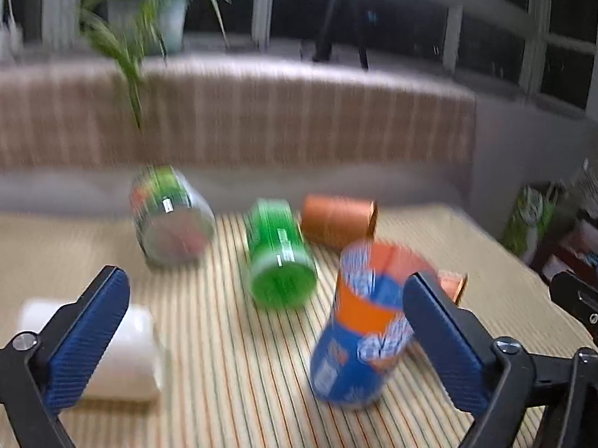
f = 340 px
If someone named the wrong side of the green cup at <280, 263> for the white cup at <129, 351> from the camera's view, which side would the error say: left or right?
Right.
A point further along the ray from the green cup at <280, 263> past the white cup at <129, 351> lies on which side of the white cup at <129, 351>, left or right?
Left.
To make 'the blue-and-orange cup at <365, 323> is ___ the camera than the green cup at <280, 263>' true, which would you put in the blank, closer to or farther from?
Closer to.
Would `dist(the green cup at <280, 263>) < dist(the white cup at <129, 351>)` evaluate to true, with dist measured from the camera?
No.
